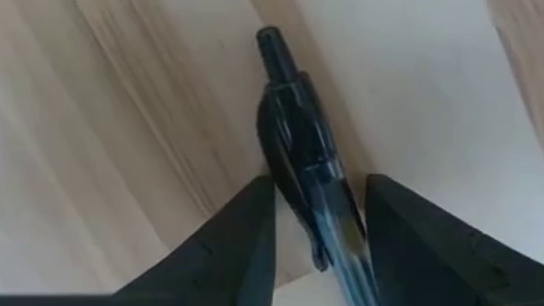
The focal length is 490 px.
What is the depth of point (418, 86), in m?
0.104
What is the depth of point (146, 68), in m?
0.101
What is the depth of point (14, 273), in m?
0.108
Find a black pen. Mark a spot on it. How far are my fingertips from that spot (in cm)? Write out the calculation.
Where the fingertips would meet: at (321, 189), depth ≈ 10.9 cm
Black pen: at (295, 128), depth ≈ 9.4 cm
Forward = object depth − fingertip depth = 9.4 − 10.9 = -1.5 cm
Right of the fingertips ≈ -0.6 cm
Down from the fingertips ≈ -1.4 cm
Straight-line distance = √(forward² + right² + down²) = √((-1.5)² + (-0.6)² + (-1.4)²) = 2.1 cm
